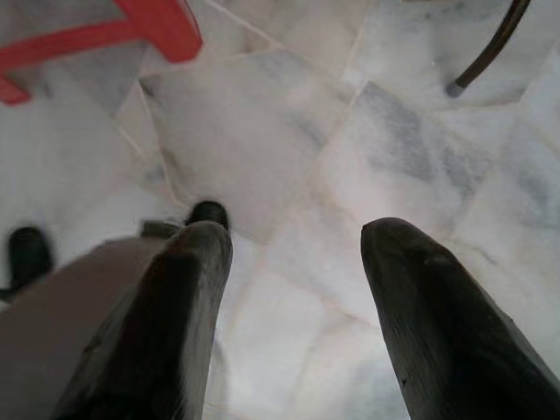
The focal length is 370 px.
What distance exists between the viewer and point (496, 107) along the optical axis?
655 millimetres

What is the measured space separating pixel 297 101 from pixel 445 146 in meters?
0.275

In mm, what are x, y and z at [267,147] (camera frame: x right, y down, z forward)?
(-22, -106, 636)

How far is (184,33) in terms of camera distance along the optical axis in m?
0.544

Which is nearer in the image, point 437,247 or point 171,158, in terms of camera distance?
point 437,247

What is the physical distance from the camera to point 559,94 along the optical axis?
25.96 inches

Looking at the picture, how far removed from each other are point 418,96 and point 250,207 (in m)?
0.354

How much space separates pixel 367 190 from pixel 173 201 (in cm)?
33.8

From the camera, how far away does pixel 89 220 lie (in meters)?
0.629

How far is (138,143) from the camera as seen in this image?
623 mm

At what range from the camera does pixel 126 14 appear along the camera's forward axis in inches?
17.43

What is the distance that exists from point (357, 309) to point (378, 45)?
46.5 cm

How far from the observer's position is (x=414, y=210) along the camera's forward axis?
66.3cm

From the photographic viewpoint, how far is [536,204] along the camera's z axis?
0.677 metres

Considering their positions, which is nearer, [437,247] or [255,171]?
[437,247]

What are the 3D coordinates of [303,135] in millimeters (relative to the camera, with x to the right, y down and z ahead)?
(40, -127, 638)

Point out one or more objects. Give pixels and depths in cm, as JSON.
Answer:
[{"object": "thin black chair leg", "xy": [488, 50], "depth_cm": 54.2}]
